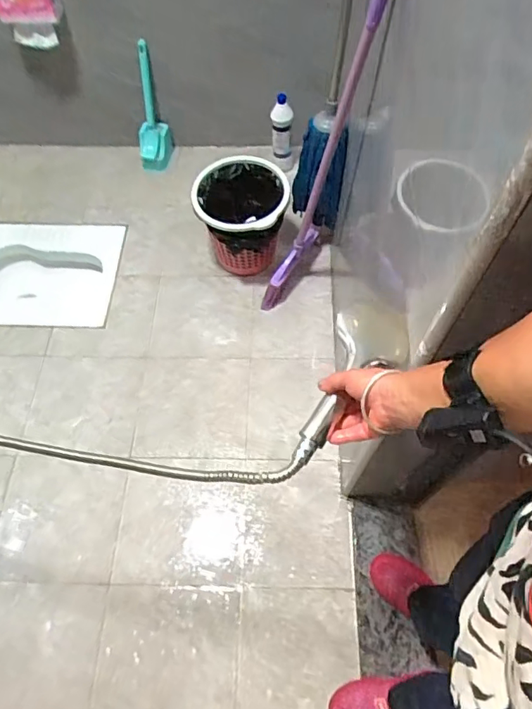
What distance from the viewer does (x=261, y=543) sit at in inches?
47.72

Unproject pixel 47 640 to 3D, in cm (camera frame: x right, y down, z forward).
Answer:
(-47.1, 61.9, 108.2)

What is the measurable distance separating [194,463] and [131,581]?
308mm

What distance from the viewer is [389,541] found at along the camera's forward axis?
1.20 m

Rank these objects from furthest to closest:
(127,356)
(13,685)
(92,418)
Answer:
1. (127,356)
2. (92,418)
3. (13,685)

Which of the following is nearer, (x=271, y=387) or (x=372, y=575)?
(x=372, y=575)

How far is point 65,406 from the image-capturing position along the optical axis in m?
1.32

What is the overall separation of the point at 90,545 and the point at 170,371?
19.02 inches

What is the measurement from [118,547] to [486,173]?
1.46 meters

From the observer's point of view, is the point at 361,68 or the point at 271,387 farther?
the point at 271,387

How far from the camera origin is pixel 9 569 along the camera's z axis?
1153 mm

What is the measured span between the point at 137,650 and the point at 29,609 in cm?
25.9

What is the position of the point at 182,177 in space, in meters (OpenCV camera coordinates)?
(-0.303, -0.639, 1.808)

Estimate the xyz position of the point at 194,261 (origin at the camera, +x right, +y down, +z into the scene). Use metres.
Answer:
(-0.232, -0.299, 1.616)

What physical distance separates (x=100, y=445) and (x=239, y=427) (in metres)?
0.36

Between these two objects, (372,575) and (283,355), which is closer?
(372,575)

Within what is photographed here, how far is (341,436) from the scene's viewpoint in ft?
1.94

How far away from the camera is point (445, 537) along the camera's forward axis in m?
1.21

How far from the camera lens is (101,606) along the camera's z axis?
3.756 feet

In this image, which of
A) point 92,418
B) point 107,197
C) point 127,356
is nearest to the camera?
point 92,418

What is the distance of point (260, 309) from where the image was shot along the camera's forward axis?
152.7cm

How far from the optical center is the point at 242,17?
1330 mm

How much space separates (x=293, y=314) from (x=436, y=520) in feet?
2.27
